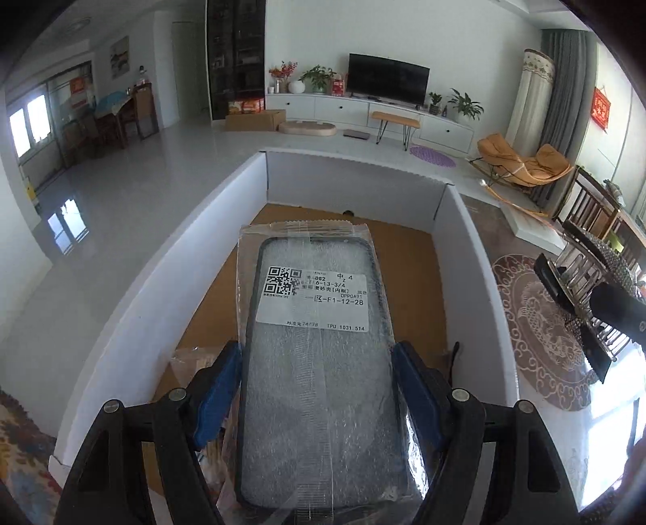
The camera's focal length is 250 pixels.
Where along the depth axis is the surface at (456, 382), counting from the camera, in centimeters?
20.1 cm
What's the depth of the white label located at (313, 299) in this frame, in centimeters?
12.4 cm
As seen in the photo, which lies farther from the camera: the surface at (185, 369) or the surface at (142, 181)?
the surface at (142, 181)
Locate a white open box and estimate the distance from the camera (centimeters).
(464, 282), 23.3 cm
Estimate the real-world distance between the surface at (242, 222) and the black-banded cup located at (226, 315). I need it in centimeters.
not visible
